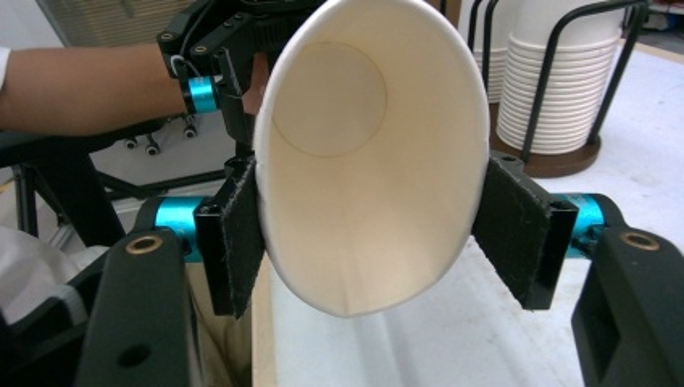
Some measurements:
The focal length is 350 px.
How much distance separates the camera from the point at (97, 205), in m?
Around 0.430 m
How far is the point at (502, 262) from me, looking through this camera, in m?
Around 0.095 m
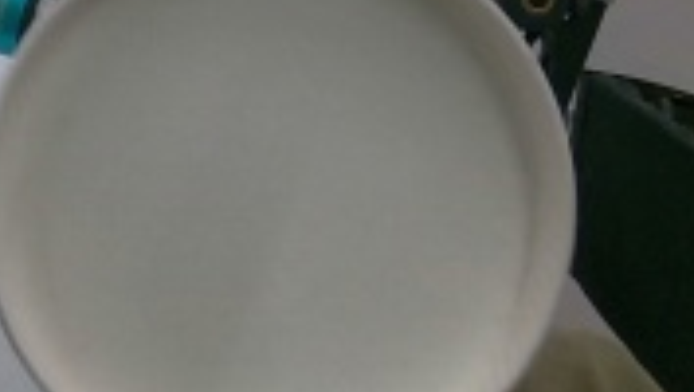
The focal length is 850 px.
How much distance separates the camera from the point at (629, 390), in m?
Around 0.362 m
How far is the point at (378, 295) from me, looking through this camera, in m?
Around 0.083 m
